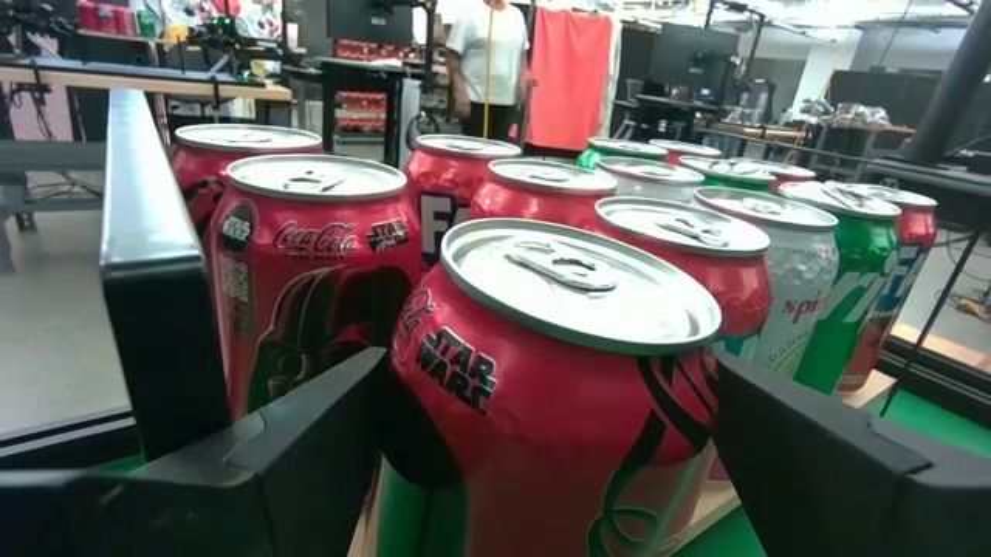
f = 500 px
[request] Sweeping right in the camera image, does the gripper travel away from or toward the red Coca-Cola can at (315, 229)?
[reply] away from
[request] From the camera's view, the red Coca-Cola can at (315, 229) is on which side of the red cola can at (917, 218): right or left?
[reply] left
